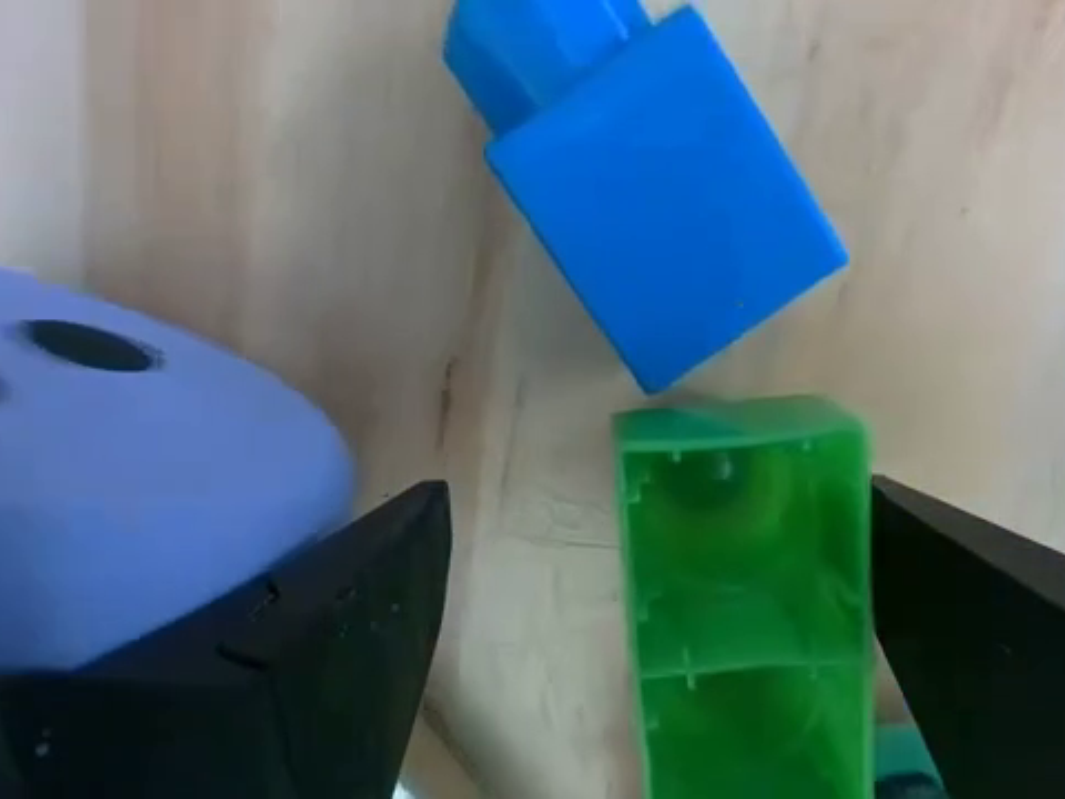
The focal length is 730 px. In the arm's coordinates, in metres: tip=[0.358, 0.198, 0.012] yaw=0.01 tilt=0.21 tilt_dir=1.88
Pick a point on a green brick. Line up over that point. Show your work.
Green brick: at (746, 589)
Going straight down, the gripper lands at: (666, 521)
Error right in the image ≈ 0.010 m
Error up in the image ≈ -0.006 m
Image right, in the arm's axes = (cos(yaw), sin(yaw)) = (cos(0.01), sin(0.01)) = (1.000, 0.010)
Image up, in the arm's axes = (-sin(yaw), cos(yaw)) = (-0.010, 1.000)
Move = error right * image right + error up * image up = 0.010 * (1.000, 0.010) + (-0.006) * (-0.010, 1.000) = (0.010, -0.006) m
Target = tip + move = (0.358, 0.198) + (0.010, -0.006) = (0.368, 0.192) m
Distance to move = sqrt(0.010^2 + (-0.006)^2) = 0.012 m
Lined up before moving (within 0.02 m)? 0.012 < 0.02, so yes
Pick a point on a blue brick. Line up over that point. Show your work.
Blue brick: at (646, 189)
Going straight down, the gripper lands at: (666, 521)
Error right in the image ≈ -0.005 m
Error up in the image ≈ 0.046 m
Image right, in the arm's axes = (cos(yaw), sin(yaw)) = (cos(0.01), sin(0.01)) = (1.000, 0.010)
Image up, in the arm's axes = (-sin(yaw), cos(yaw)) = (-0.010, 1.000)
Move = error right * image right + error up * image up = -0.005 * (1.000, 0.010) + 0.046 * (-0.010, 1.000) = (-0.005, 0.046) m
Target = tip + move = (0.358, 0.198) + (-0.005, 0.046) = (0.353, 0.244) m
Distance to move = sqrt((-0.005)^2 + 0.046^2) = 0.046 m
Lined up before moving (within 0.02 m)? 0.046 >= 0.02, so no
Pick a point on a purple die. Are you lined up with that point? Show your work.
Purple die: at (72, 489)
Going straight down, the gripper lands at: (666, 521)
Error right in the image ≈ -0.056 m
Error up in the image ≈ 0.017 m
Image right, in the arm's axes = (cos(yaw), sin(yaw)) = (cos(0.01), sin(0.01)) = (1.000, 0.010)
Image up, in the arm's axes = (-sin(yaw), cos(yaw)) = (-0.010, 1.000)
Move = error right * image right + error up * image up = -0.056 * (1.000, 0.010) + 0.017 * (-0.010, 1.000) = (-0.056, 0.016) m
Target = tip + move = (0.358, 0.198) + (-0.056, 0.016) = (0.302, 0.214) m
Distance to move = sqrt((-0.056)^2 + 0.016^2) = 0.058 m
Lined up (within 0.02 m)? 0.058 >= 0.02, so no
